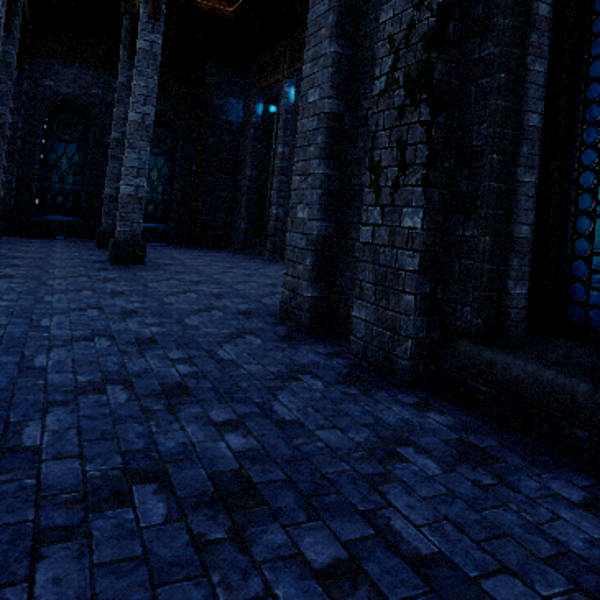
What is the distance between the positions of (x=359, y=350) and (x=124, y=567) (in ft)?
11.0

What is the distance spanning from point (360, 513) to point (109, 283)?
7374mm

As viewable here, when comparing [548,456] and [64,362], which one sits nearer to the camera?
[548,456]

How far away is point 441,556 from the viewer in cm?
234

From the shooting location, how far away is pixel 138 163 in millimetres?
11746

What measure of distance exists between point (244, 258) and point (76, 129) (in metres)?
7.95

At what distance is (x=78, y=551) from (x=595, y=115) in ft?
13.1

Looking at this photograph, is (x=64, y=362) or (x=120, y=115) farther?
(x=120, y=115)

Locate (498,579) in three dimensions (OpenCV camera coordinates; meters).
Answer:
(0.79, 1.07, 2.21)

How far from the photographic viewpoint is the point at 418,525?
2555mm

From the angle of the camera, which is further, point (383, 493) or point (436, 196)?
point (436, 196)

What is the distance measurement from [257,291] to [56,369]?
5293mm

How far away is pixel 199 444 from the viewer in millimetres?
3242

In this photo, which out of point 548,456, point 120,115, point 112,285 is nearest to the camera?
point 548,456

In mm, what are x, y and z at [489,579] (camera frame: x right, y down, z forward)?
(749, 1064, 2212)

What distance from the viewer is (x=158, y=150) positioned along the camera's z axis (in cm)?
1952

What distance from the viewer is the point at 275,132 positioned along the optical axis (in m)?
17.0

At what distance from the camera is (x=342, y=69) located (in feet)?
19.8

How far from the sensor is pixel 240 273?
480 inches

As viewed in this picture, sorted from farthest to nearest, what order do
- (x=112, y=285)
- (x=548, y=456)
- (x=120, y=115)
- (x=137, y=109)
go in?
(x=120, y=115), (x=137, y=109), (x=112, y=285), (x=548, y=456)

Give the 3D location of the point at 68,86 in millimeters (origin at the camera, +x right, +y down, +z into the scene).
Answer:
(-7840, -7348, 17612)

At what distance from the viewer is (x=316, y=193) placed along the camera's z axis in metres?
6.23

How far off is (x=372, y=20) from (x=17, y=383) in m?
4.95
